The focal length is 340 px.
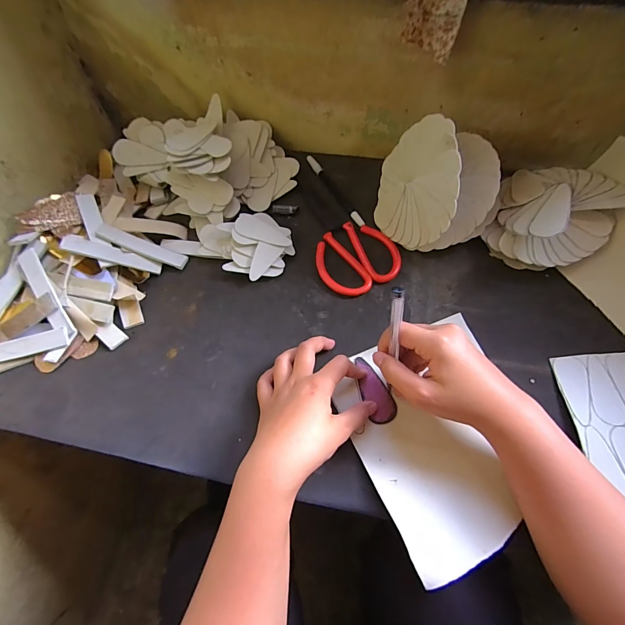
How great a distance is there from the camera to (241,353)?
14.44 inches

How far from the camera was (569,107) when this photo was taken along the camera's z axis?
39.2cm

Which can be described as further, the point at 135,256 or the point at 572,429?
the point at 135,256

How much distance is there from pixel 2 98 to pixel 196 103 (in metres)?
0.21

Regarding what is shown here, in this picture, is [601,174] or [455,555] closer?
[455,555]

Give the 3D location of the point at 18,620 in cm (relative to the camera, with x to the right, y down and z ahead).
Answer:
(-42.8, 44.8, 49.1)

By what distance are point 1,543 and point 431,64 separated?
0.80 metres

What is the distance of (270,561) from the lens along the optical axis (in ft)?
0.81

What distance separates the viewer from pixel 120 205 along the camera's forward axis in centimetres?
43.0

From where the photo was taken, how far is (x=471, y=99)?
0.41 m

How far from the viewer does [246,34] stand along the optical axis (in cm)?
38.8

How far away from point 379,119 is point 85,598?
964mm

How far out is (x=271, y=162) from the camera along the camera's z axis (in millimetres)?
467

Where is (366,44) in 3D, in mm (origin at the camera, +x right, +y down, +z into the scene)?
(60, -298, 375)

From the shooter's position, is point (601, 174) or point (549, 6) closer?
point (549, 6)

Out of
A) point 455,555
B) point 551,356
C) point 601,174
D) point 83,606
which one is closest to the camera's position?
point 455,555

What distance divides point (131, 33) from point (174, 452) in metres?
0.49

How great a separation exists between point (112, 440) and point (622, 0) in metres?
0.62

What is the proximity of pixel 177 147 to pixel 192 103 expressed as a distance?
0.12m

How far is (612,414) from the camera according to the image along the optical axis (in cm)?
32.4

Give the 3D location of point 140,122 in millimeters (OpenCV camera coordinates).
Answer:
(-233, -256, 456)

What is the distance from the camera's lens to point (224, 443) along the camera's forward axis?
1.082 feet

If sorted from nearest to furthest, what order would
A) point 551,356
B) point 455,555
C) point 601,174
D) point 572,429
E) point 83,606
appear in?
point 455,555 < point 572,429 < point 551,356 < point 601,174 < point 83,606
